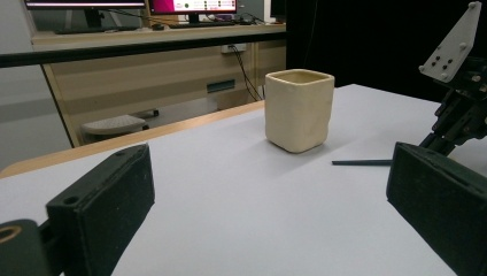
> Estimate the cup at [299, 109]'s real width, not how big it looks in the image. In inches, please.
Maybe 3.9 in.
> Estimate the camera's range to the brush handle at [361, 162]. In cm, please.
Its depth is about 34.3 cm.
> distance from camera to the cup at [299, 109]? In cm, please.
Maybe 33.6 cm.
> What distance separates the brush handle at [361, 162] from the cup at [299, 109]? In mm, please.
About 113 mm apart.
